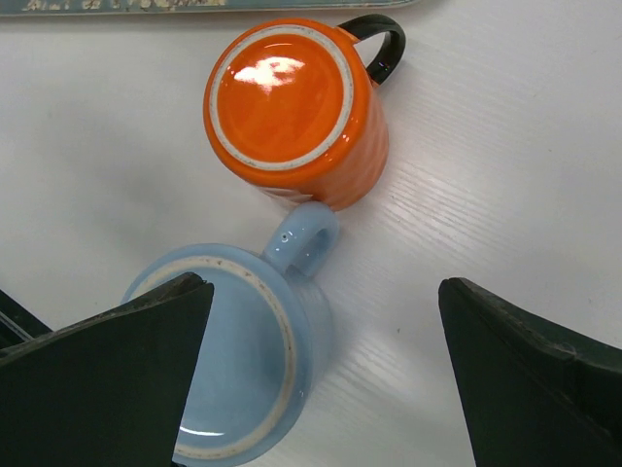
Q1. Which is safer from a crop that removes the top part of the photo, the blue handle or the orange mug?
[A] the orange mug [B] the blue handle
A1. B

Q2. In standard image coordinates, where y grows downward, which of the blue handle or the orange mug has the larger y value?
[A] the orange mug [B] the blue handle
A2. B

